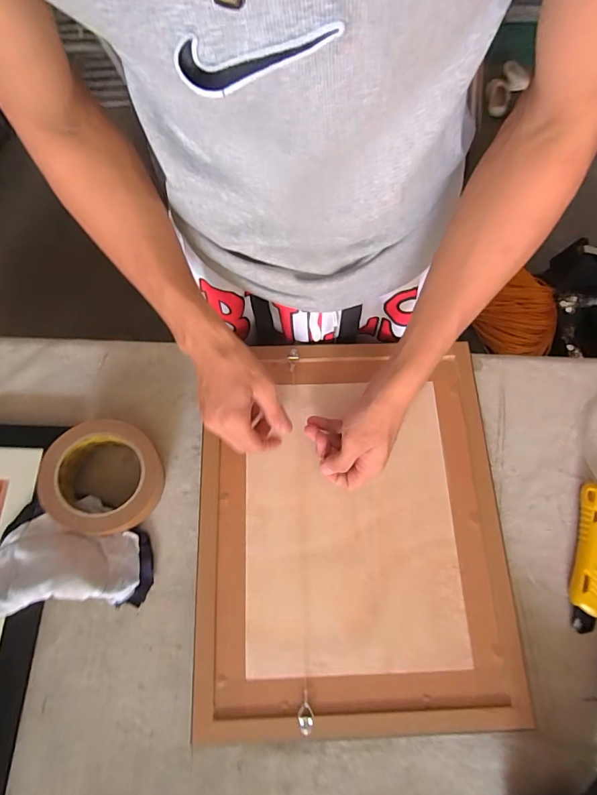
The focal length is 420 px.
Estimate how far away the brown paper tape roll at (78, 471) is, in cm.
42.5
